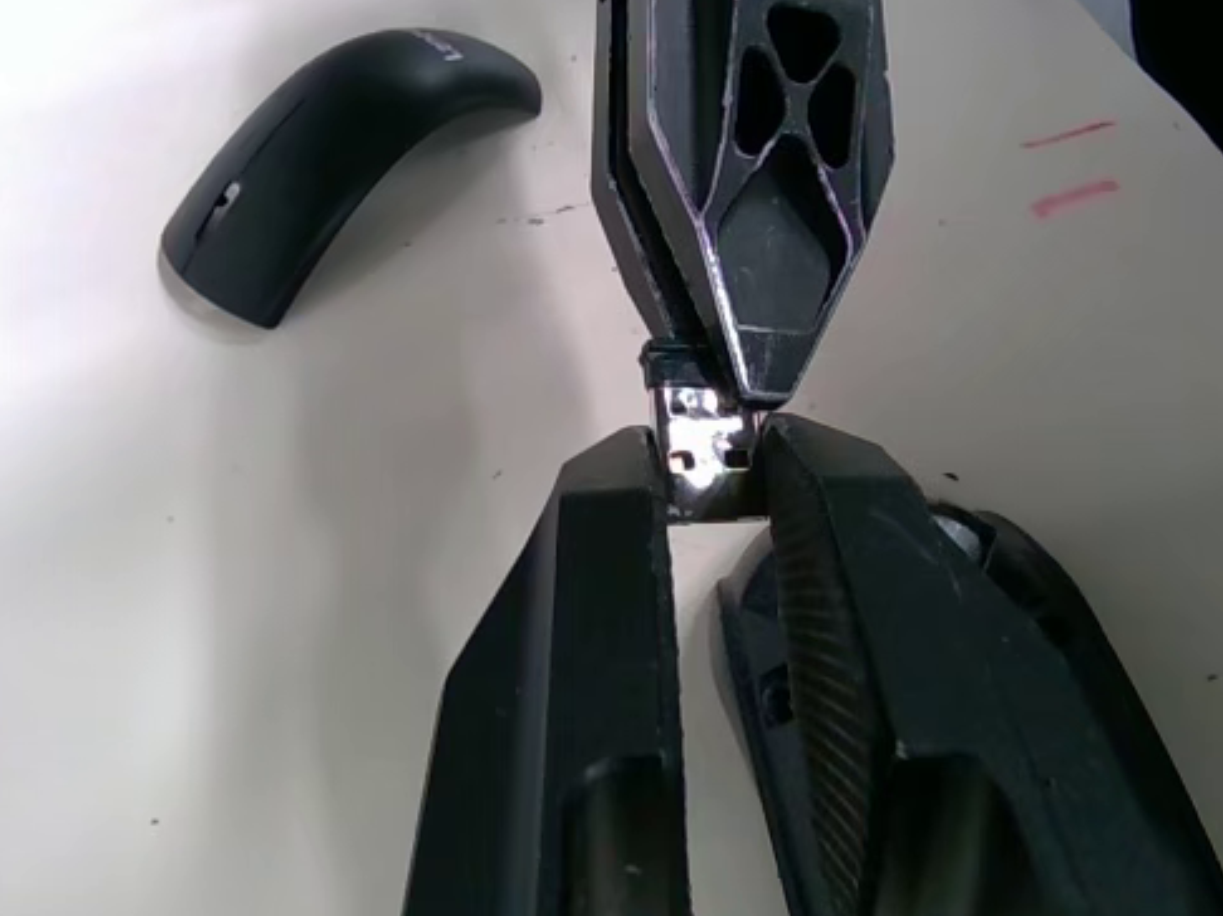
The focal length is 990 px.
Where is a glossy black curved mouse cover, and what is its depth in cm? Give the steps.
Pixel: (250, 230)
Edges: (185, 280), (480, 41)
Apparent size = sqrt((480 - 185)**2 + (280 - 41)**2) = 380 px
Physical size ~ 10.1 cm
Depth = focal length * physical size / apparent size = 990 * 10.1 / 380 = 26.3 cm
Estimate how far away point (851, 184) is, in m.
0.10
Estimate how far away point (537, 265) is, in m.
0.25
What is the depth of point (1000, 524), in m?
0.17
